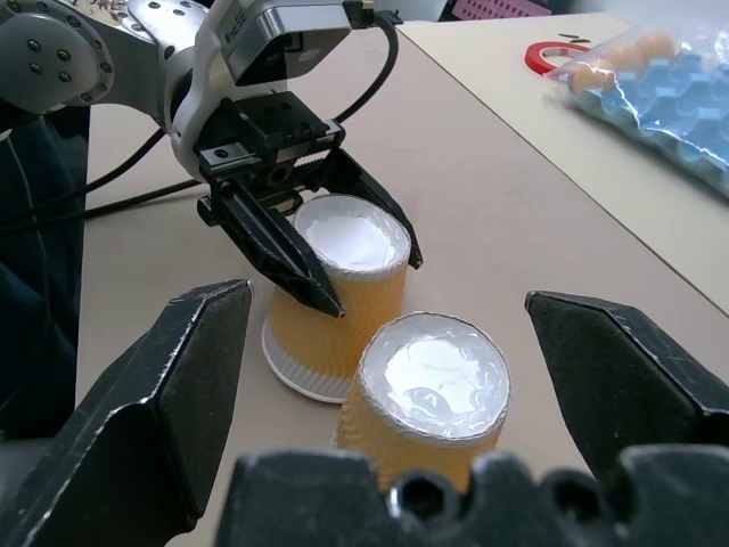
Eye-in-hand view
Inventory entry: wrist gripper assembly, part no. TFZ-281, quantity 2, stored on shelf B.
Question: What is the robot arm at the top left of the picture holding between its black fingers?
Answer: An upside-down paper cup

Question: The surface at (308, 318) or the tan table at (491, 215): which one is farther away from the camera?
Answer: tan table at (491, 215)

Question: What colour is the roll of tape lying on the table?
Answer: The roll of tape is red.

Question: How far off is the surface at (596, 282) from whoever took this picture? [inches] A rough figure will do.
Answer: 12

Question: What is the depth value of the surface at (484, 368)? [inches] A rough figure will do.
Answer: 6

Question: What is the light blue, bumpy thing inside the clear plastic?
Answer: An egg tray

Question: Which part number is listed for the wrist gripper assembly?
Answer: The part number listed is TFZ-281.

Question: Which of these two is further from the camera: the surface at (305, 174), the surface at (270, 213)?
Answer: surface at (305, 174)

